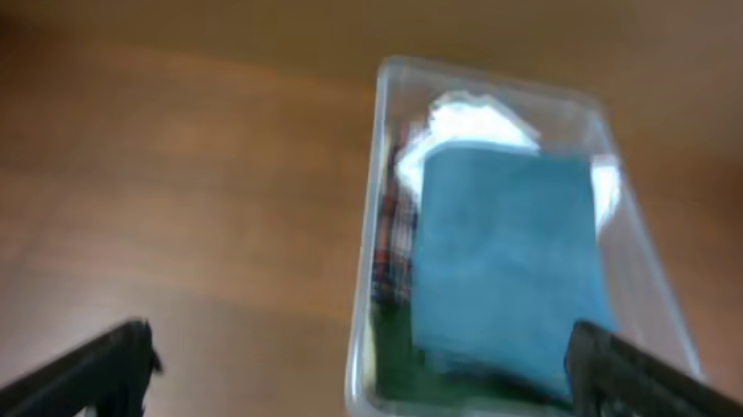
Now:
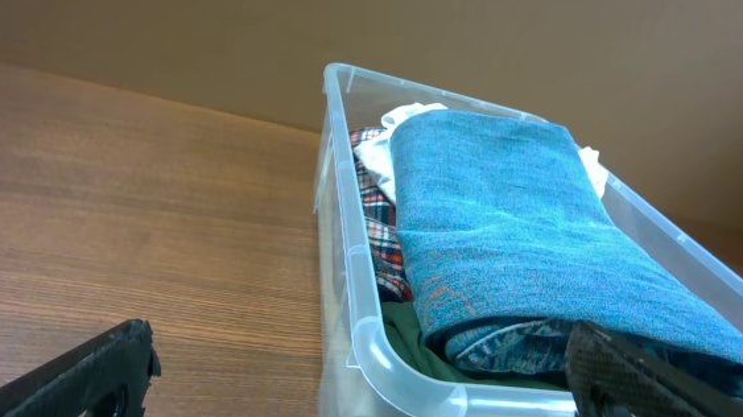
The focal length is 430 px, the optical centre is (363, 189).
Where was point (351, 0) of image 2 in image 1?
out of view
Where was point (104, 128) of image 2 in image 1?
[209, 113]
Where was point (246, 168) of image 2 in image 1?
[317, 146]
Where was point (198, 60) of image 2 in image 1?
[277, 36]
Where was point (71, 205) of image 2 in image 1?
[194, 196]
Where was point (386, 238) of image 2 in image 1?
[409, 248]
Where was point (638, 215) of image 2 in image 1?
[633, 243]
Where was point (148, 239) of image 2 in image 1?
[245, 225]
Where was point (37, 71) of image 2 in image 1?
[154, 50]
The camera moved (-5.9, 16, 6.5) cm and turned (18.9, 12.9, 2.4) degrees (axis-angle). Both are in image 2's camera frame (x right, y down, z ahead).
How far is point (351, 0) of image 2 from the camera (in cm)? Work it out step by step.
Match in image 1: out of view, so can't triangulate
Depth: about 53.2 cm
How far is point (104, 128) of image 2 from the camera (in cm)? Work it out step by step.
Match in image 1: (209, 113)
Lens distortion: small
Corrected for the turn = (209, 113) rotated by (-18.9, -12.9, -2.4) degrees = (87, 266)
Parallax in y = 266 - 128 = 138 px
Pixels from centre = 266 - 189 = 77 px
Depth = (focal length * move down - pixels from centre * move ahead) / parallax = (430 * 16 - 77 * 6.5) / 138 = (6880 - 500.5) / 138 = 6379.5 / 138 = 46.2 cm
